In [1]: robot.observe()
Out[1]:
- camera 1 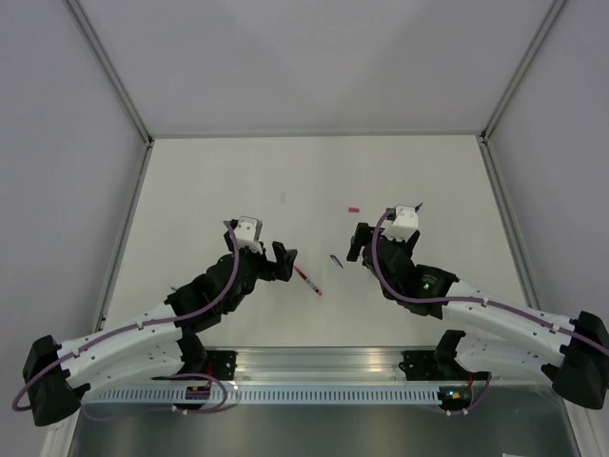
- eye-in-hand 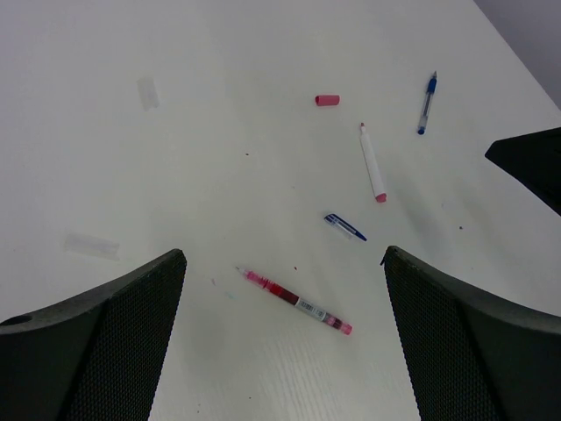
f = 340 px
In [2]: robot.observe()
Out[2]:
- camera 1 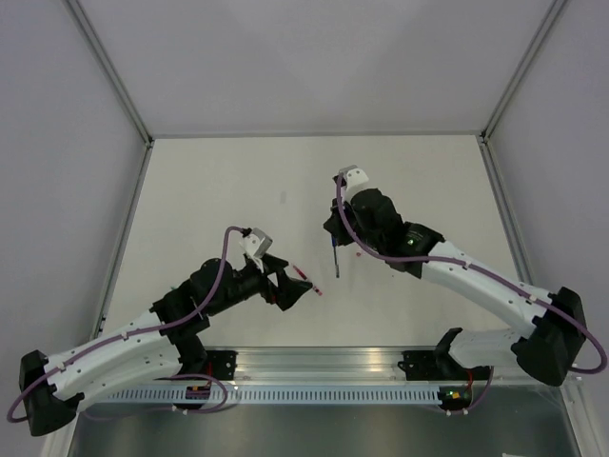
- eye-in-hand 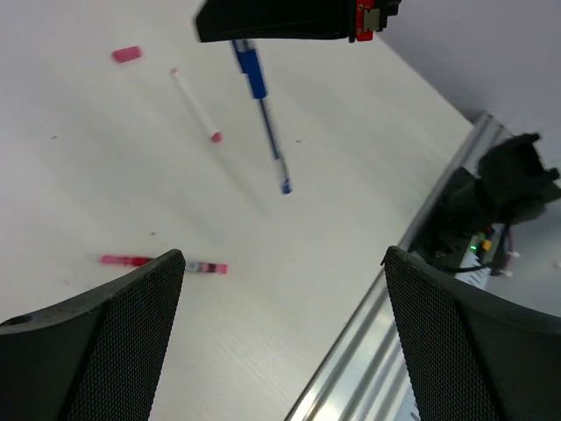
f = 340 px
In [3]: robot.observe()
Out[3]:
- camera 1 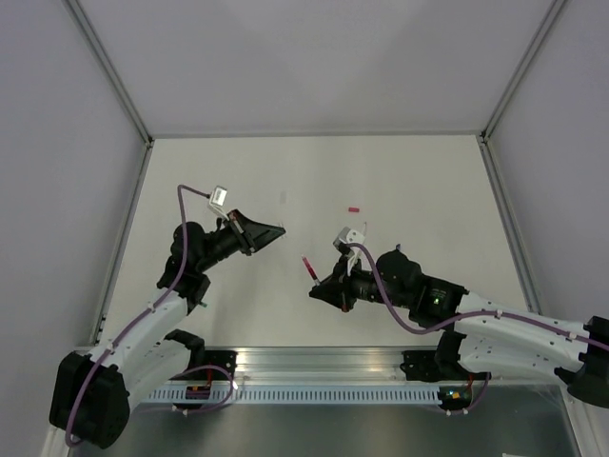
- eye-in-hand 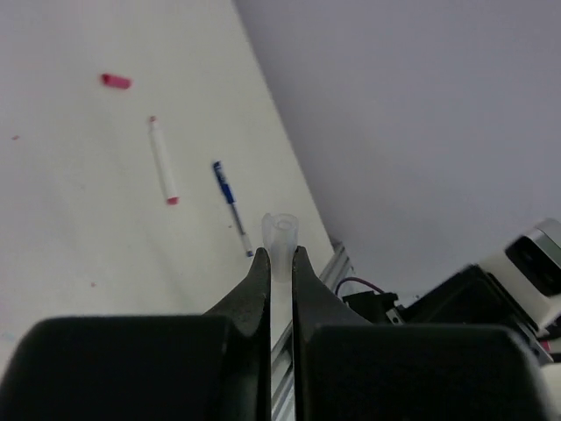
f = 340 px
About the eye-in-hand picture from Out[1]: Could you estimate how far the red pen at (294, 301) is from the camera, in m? 0.323
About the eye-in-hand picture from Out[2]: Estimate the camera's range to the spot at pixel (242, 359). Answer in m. 0.313
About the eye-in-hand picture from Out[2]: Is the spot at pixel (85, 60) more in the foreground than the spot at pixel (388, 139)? yes
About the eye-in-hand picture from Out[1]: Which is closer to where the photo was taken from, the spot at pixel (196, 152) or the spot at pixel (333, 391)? spot at pixel (333, 391)
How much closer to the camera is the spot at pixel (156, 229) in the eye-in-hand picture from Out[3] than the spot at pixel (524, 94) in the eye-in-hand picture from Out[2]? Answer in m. 0.240
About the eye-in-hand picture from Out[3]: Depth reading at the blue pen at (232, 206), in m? 0.515
